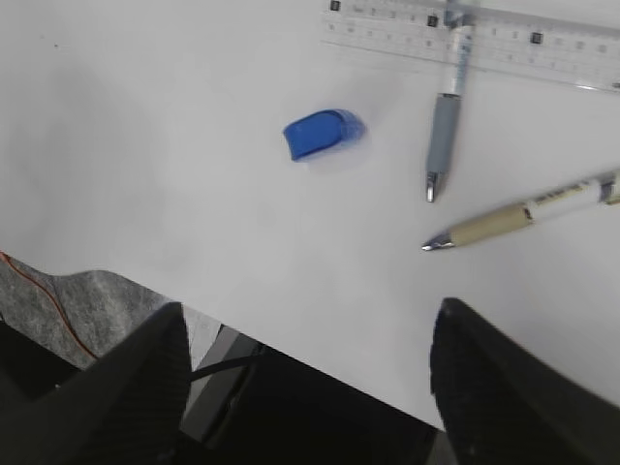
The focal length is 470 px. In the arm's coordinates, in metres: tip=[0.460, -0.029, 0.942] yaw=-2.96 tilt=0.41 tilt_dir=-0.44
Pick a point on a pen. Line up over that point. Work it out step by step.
Pen: pixel (602, 189)
Where the gripper would land: (394, 208)
Offset right in the picture: about 0.098 m
Offset up in the picture: about 0.017 m
Picture right, in the arm's axes = (cos(yaw), sin(yaw)) = (cos(-2.96), sin(-2.96)) = (-0.984, -0.181)
Picture up, in the arm's axes = (-sin(yaw), cos(yaw)) = (0.181, -0.984)
Move = offset right * picture right + offset up * picture up = 0.098 * (-0.984, -0.181) + 0.017 * (0.181, -0.984) = (-0.093, -0.034) m
Goal = tip + move = (0.460, -0.029) + (-0.093, -0.034) = (0.367, -0.063) m
Length of the move = sqrt((-0.093)^2 + (-0.034)^2) = 0.099 m
Lined up already (within 0.02 m)? 0.099 >= 0.02, so no
